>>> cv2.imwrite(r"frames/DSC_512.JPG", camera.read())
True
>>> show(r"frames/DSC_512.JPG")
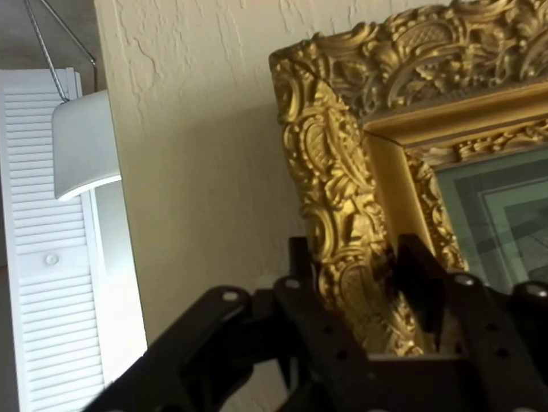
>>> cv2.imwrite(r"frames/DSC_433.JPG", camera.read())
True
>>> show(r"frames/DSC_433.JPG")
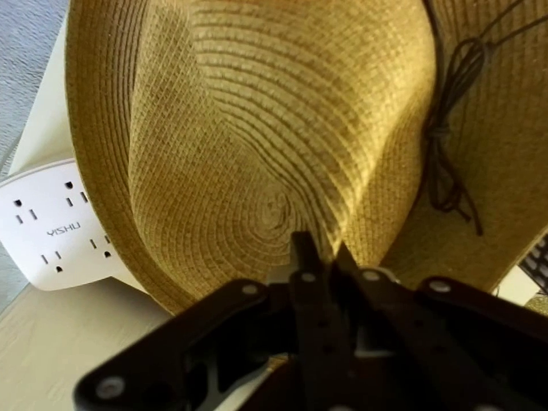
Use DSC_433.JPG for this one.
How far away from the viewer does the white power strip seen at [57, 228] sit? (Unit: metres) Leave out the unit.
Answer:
0.325
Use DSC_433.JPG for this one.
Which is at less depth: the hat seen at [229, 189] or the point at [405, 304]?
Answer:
point at [405, 304]
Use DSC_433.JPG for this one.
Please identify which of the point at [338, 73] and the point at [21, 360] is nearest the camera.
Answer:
point at [338, 73]
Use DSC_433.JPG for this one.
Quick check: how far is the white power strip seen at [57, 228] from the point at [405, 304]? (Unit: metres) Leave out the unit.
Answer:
0.300
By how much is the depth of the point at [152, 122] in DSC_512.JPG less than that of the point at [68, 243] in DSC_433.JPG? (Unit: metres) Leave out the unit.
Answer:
0.094
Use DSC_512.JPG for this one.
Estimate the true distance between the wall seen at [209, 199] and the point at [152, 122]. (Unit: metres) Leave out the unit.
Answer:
0.057
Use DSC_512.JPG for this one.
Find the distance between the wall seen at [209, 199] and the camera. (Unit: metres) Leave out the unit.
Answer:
0.224
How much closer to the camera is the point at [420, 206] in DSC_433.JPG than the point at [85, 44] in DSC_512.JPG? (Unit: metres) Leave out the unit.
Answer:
1.601
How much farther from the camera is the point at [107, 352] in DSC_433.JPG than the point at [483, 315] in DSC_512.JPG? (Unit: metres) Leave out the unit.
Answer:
0.254
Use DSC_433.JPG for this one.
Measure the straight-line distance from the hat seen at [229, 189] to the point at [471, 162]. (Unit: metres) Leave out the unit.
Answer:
0.108
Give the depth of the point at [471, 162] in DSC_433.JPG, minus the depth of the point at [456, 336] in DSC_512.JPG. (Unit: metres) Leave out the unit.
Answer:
0.088
